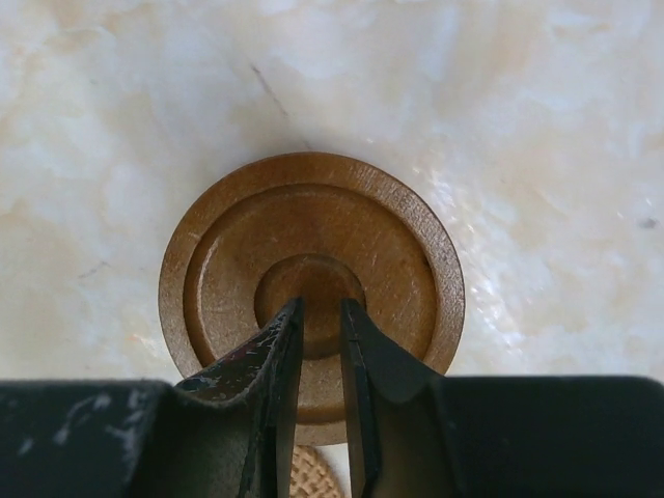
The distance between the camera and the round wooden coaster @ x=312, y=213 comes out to 14.3 cm.
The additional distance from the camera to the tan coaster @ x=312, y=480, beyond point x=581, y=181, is 2.5 cm.
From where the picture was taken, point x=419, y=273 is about 14.4 cm away.
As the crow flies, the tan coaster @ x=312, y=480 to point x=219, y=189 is 12.5 cm.
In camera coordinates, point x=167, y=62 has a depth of 13.9 cm.
